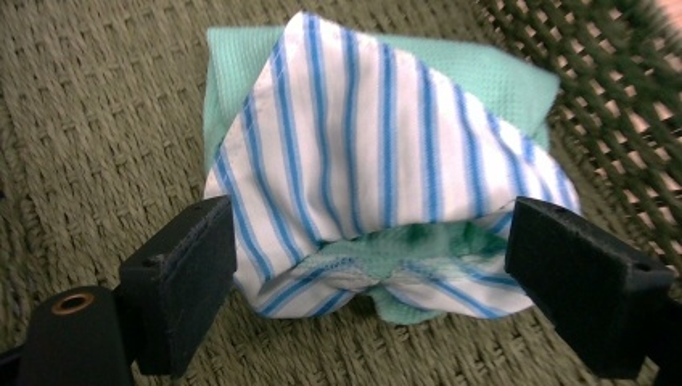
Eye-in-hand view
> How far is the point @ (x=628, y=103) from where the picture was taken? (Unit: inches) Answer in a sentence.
From the viewpoint of this photo, the point @ (x=628, y=103) is 5.9 in away.
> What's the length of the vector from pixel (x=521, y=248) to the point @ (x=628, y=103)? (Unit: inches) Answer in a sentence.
The vector from pixel (x=521, y=248) to the point @ (x=628, y=103) has a length of 4.4 in.
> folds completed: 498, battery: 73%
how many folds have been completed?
498 folds
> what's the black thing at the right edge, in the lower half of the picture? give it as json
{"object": "gripper finger"}
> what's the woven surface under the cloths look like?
it has a coarse, woven texture in a dull olive-brown colour.
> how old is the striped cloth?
can't tell from the photo
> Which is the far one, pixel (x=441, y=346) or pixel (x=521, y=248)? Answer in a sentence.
Of pixel (x=441, y=346) and pixel (x=521, y=248), the camera is farther from pixel (x=441, y=346).
